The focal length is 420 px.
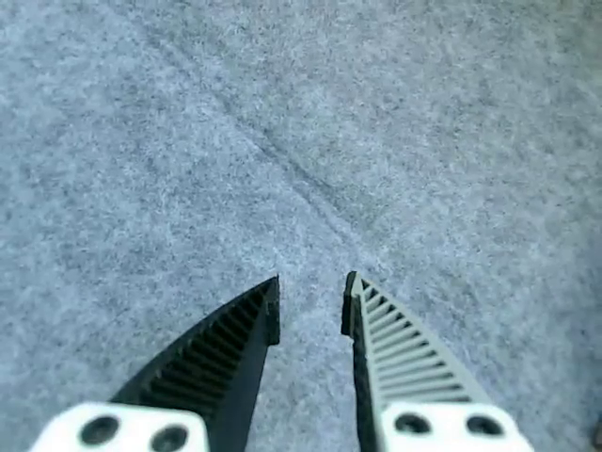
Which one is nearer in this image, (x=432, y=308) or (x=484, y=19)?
(x=432, y=308)

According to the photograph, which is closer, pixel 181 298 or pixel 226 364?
pixel 226 364

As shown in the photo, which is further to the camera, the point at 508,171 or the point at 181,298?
the point at 508,171

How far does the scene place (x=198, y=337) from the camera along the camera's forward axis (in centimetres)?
10.0

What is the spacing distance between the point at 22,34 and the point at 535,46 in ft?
0.664

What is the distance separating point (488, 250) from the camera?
0.537 ft

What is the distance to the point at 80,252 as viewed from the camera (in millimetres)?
138

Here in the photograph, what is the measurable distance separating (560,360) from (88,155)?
18.7 cm

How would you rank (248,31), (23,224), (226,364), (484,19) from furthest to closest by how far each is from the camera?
(484,19) > (248,31) > (23,224) > (226,364)

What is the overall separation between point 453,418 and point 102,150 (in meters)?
0.132

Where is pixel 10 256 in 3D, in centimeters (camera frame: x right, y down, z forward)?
(-9.2, 1.0, 13.5)

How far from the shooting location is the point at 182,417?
0.074 m

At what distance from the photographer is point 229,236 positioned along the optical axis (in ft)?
0.483

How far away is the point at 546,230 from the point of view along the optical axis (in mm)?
170

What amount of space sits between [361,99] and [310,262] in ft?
0.219

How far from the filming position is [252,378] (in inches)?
4.16

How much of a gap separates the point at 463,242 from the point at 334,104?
0.237 feet

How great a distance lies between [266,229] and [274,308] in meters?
0.041

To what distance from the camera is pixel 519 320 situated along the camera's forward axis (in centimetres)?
16.1

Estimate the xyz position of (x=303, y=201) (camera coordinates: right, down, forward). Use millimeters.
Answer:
(1, -9, 154)

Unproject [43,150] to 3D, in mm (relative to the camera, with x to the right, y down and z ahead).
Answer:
(-85, -25, 142)

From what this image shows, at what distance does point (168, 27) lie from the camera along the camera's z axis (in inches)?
6.16

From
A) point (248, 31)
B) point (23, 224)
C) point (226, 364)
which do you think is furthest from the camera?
point (248, 31)
